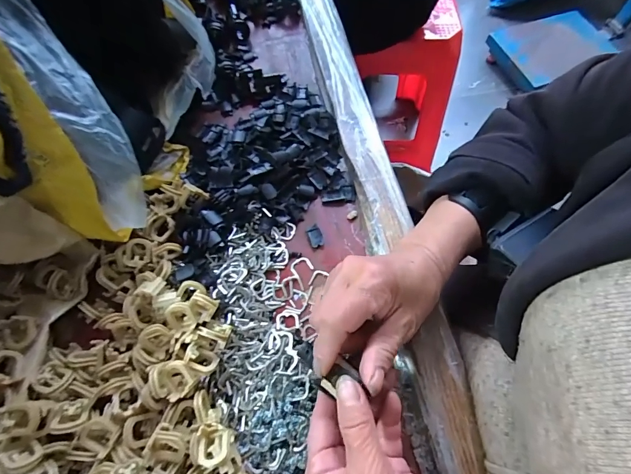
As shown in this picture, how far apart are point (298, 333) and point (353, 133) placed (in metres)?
0.217

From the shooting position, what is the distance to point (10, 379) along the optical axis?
26.0 centimetres

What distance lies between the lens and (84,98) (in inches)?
10.40

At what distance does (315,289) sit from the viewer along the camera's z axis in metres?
0.326

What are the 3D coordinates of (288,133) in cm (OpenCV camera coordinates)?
(-2.9, -11.3, 39.4)

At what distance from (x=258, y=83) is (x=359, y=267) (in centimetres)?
31.0

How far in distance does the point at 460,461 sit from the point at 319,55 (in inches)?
17.51

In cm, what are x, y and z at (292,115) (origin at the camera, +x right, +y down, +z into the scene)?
(-2.6, -13.7, 40.4)

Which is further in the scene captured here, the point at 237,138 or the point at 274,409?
the point at 237,138

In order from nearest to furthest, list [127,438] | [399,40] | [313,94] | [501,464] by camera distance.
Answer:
1. [501,464]
2. [127,438]
3. [313,94]
4. [399,40]

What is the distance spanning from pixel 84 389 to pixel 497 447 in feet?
0.967

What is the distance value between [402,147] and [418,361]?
892mm

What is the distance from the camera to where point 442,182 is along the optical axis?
287mm

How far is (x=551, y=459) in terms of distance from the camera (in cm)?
15.5

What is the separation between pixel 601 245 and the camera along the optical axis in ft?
0.491

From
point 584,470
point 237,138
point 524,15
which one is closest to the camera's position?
point 584,470

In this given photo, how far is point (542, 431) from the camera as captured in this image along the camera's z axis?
0.163 metres

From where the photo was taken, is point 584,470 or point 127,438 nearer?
point 584,470

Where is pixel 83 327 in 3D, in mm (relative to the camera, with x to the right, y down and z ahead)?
(-203, 79, 314)

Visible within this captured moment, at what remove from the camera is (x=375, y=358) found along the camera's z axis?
21.5 cm

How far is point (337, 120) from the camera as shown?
39.9 cm

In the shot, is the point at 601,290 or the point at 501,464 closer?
the point at 601,290

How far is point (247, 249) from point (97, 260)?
136 millimetres
